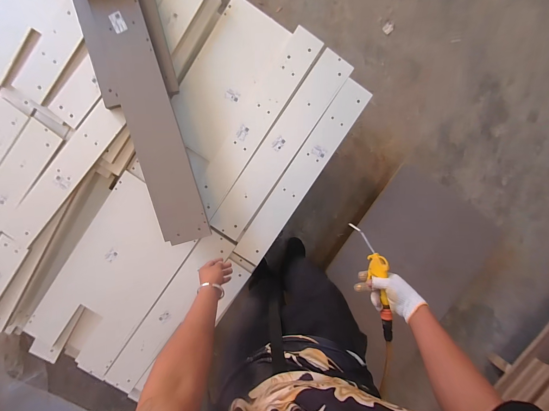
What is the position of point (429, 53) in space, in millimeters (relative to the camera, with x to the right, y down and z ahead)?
(737, -723, 1200)

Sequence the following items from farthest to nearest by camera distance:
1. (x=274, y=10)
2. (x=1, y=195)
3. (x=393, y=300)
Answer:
1. (x=274, y=10)
2. (x=1, y=195)
3. (x=393, y=300)

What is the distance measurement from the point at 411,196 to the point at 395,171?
0.16 m

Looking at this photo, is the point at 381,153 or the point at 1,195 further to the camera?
the point at 381,153

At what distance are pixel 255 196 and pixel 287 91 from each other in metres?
0.42

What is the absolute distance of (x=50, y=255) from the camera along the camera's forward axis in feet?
3.41

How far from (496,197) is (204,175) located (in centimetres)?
150.3

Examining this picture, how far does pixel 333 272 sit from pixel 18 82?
1336 millimetres

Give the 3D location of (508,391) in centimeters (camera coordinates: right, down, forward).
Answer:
(133.1, 106.4, 143.9)

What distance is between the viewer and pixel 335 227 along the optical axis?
52.23 inches

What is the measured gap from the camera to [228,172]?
0.99 metres

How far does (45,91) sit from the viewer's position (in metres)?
0.90

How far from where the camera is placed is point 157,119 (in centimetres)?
85.7

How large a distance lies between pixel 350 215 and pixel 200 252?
0.78 m

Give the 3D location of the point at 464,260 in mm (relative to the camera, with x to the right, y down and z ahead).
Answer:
(1041, 304, 1386)

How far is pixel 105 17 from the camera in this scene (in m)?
0.81

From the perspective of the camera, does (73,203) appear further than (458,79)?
No

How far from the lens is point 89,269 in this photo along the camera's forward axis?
101.2cm

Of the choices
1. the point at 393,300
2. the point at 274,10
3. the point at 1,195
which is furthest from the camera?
the point at 274,10

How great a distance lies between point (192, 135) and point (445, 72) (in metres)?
1.21

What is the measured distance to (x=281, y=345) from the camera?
61.2cm

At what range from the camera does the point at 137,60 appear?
0.83 metres

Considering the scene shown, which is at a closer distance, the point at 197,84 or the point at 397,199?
the point at 197,84
